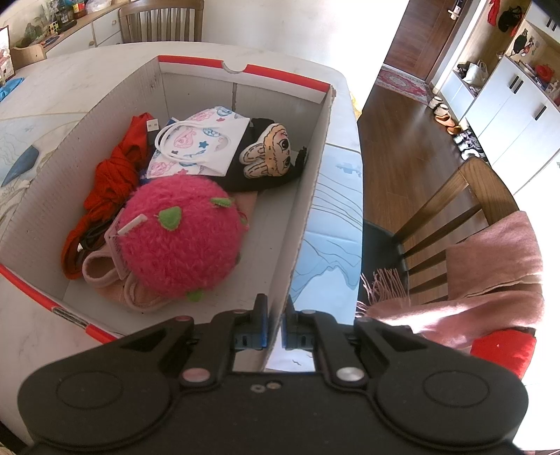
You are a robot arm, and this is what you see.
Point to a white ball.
I can't answer that: there isn't a white ball in the photo.

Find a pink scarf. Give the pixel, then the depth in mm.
(490,265), 347mm

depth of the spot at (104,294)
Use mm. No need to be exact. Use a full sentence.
The distance between the lens and the spot at (104,294) is 183mm.

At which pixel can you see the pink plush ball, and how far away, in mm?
(182,238), 154mm

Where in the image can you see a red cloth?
(112,182)

